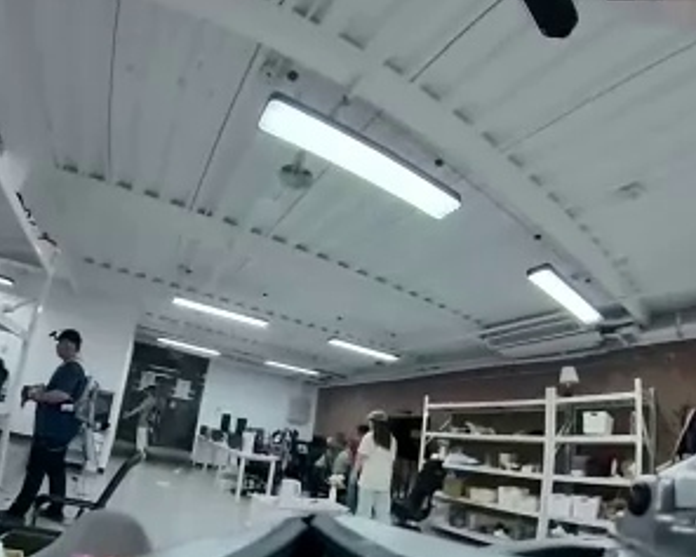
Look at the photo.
Quick one: depth of the spot at (x=5, y=198)? Give it in meters. Digits only.
=> 1.06
Quick one: depth of the spot at (x=445, y=71)? Give it in meters. Digits only.
=> 1.79
Quick one: depth of the spot at (x=193, y=111)? Give it in meters. Digits only.
=> 2.10
Quick one: depth of the spot at (x=132, y=553)? Give it in meters. Digits only.
=> 0.81
